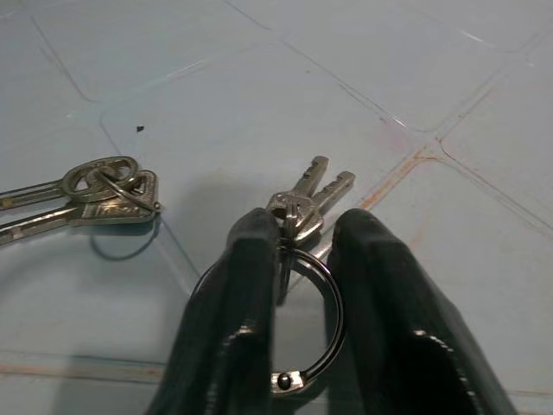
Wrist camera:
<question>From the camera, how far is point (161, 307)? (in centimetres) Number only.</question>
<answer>9.6</answer>
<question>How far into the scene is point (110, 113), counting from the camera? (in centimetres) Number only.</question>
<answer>15.0</answer>
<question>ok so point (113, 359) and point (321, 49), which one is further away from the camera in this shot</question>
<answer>point (321, 49)</answer>
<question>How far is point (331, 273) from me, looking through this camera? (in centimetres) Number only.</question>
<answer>10.3</answer>
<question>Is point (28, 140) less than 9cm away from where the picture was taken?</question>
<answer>No.</answer>
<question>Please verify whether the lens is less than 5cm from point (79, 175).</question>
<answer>No.</answer>
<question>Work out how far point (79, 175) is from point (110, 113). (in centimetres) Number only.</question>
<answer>4.2</answer>
